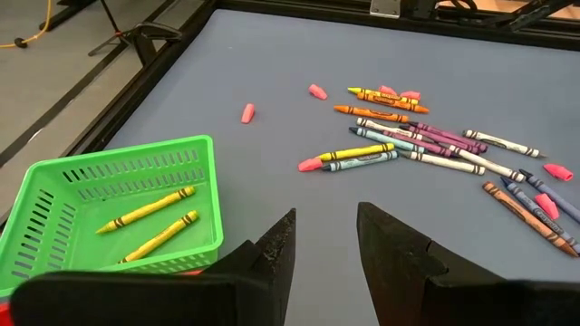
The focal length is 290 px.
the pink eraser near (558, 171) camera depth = 30.9cm.
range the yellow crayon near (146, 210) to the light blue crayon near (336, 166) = 19.2cm.
